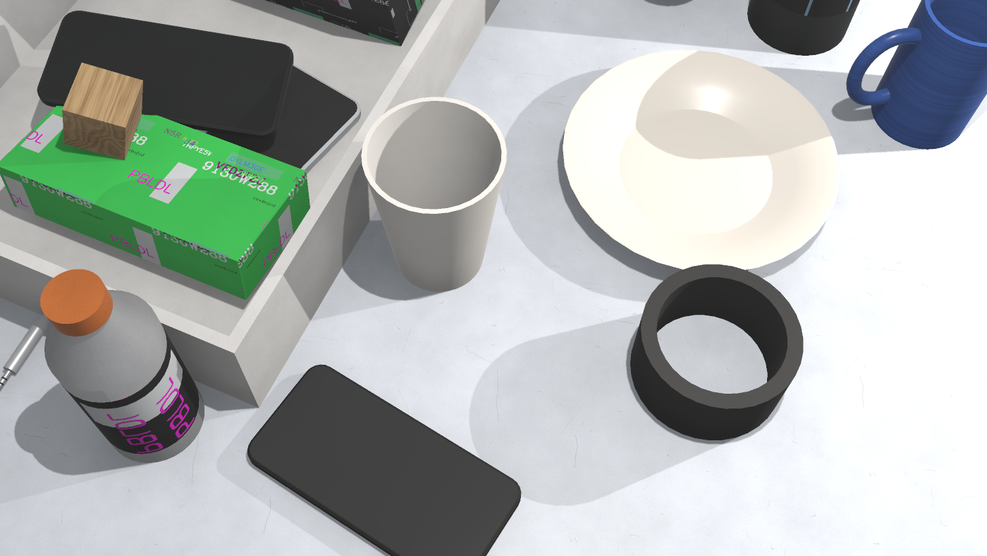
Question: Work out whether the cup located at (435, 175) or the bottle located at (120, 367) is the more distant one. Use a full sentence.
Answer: As for the cup located at (435, 175) and the bottle located at (120, 367), the farther away is the cup.

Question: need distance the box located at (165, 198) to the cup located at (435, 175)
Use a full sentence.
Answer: A straight line from the box located at (165, 198) to the cup located at (435, 175) would be 16.7 centimetres long.

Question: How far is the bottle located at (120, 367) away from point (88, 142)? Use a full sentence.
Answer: A string stretched from the bottle located at (120, 367) to point (88, 142) would measure 19.1 centimetres.

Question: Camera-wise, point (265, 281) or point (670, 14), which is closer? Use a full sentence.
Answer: Between point (670, 14) and point (265, 281), the nearer to the camera turns out to be point (265, 281).

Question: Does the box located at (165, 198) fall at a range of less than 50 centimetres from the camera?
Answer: no

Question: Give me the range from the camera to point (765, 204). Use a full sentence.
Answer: Looking through the camera, point (765, 204) is about 70.1 centimetres away.

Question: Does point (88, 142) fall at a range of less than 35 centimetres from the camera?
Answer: no

